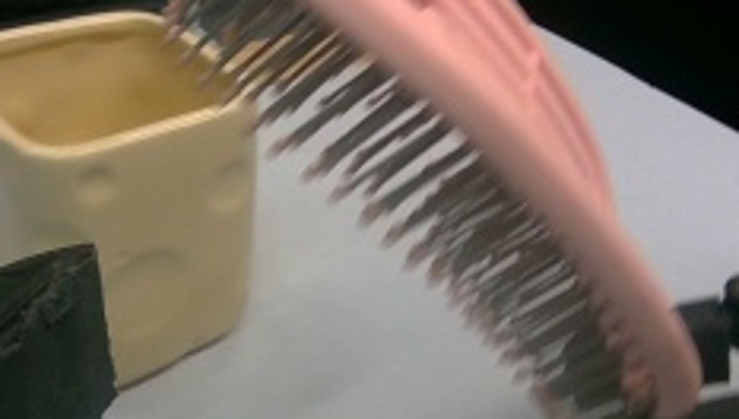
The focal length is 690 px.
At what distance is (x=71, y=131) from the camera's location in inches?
10.64

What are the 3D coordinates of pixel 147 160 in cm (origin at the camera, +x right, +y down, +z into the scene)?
(-6.6, -1.4, 20.5)

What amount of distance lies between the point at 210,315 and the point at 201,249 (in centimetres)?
3.8

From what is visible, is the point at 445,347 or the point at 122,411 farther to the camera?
the point at 445,347

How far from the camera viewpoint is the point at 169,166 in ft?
0.693

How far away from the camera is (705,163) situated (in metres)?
0.465

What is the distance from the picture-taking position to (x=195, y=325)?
26.2cm

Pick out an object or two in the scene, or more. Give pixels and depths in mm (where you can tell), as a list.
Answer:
- brush [461,77]
- cup [99,172]: 196 mm

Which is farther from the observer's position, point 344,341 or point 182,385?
point 344,341

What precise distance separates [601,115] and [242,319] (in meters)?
0.319

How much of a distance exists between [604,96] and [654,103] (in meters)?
0.040

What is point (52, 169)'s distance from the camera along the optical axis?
19.0 cm

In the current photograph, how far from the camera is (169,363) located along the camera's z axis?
0.273 meters

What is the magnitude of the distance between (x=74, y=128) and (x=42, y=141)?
13 millimetres

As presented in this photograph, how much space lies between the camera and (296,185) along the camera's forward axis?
38.2cm

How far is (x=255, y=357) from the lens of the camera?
28.2 centimetres

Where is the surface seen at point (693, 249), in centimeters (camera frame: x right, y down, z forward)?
(18.3, 2.3, 38.7)

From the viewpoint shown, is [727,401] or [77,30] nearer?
[727,401]
